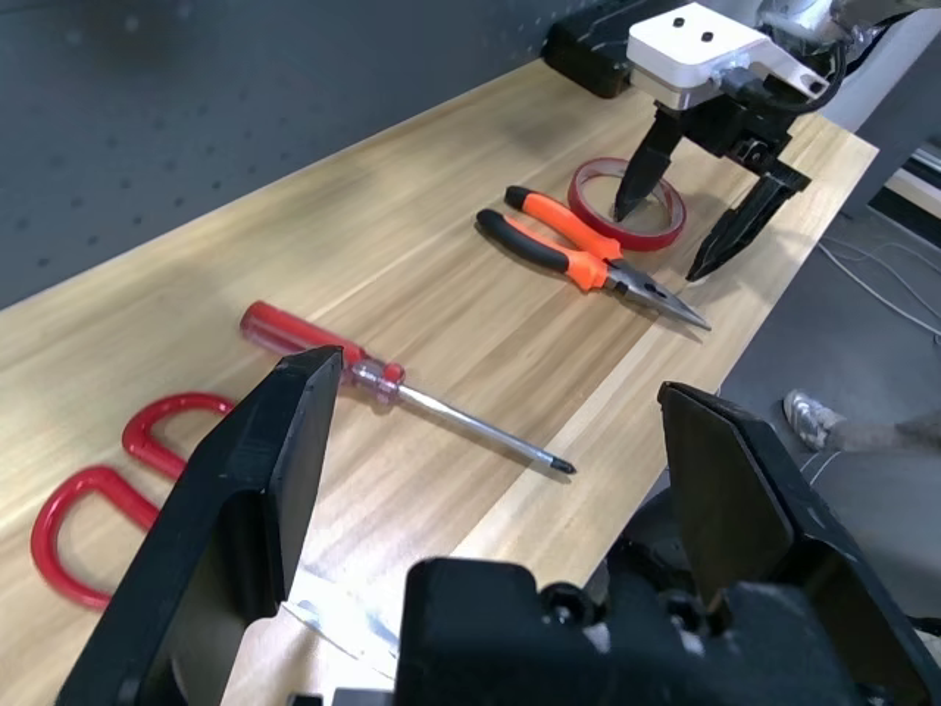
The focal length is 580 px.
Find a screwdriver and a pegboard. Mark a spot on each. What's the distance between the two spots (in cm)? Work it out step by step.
Screwdriver: at (275, 330), depth ≈ 29.1 cm
Pegboard: at (149, 111), depth ≈ 26.9 cm
Gap across the image ≈ 11.6 cm
Depth gap = 29.1 - 26.9 = 2.2 cm
Distance = √(gap across the image² + depth gap²) = √(11.6² + 2.2²) = 11.8 cm
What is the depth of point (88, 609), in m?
0.23
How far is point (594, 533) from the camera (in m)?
0.27
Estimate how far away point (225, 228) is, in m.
0.35
